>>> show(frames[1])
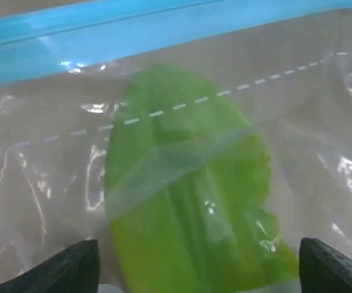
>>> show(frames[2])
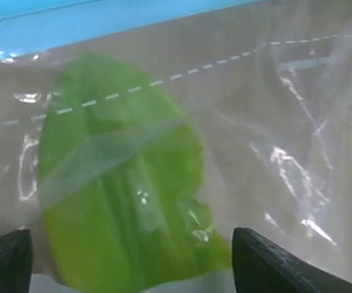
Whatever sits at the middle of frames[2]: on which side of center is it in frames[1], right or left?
Right.
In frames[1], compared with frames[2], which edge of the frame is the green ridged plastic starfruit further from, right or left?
Left.
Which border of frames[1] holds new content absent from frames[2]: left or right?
Left.
